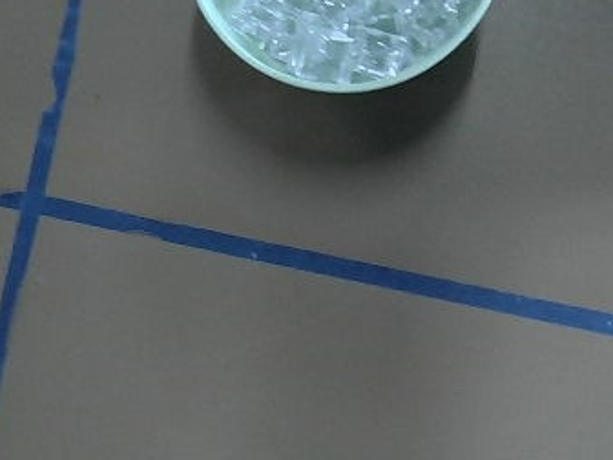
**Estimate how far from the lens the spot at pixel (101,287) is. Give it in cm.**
Measured from the camera, the spot at pixel (101,287) is 41.9 centimetres away.

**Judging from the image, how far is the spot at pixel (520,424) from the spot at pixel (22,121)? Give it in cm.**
The distance separating the spot at pixel (520,424) and the spot at pixel (22,121) is roughly 28.1 centimetres.

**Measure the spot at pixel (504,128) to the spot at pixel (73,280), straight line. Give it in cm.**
The spot at pixel (73,280) lies at a distance from the spot at pixel (504,128) of about 21.9 centimetres.

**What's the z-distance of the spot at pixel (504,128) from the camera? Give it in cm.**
Seen from the camera, the spot at pixel (504,128) lies at a depth of 39.0 centimetres.

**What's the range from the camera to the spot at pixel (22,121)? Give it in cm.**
Along the camera's viewing axis, the spot at pixel (22,121) is 43.0 centimetres out.

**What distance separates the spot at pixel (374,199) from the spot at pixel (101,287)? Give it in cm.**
The distance from the spot at pixel (374,199) to the spot at pixel (101,287) is 13.9 centimetres.

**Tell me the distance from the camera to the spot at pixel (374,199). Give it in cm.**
The picture puts the spot at pixel (374,199) at a depth of 39.9 centimetres.

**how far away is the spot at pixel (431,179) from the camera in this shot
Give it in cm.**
In camera coordinates, the spot at pixel (431,179) has a depth of 39.5 centimetres.

